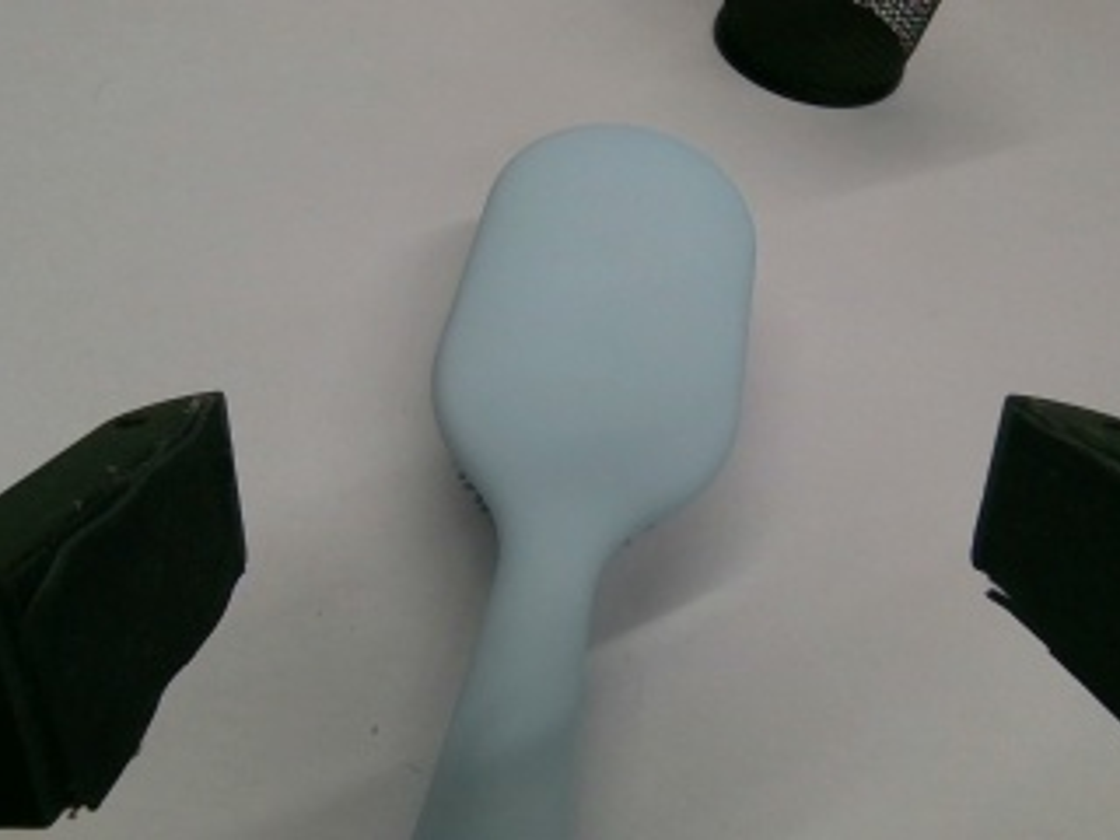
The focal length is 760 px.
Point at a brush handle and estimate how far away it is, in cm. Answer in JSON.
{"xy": [502, 796], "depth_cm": 12.9}
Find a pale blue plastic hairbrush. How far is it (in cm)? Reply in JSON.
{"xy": [589, 376], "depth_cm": 16.7}
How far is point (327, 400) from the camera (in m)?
0.200
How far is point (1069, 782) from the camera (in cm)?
17.0
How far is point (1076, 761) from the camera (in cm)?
17.3
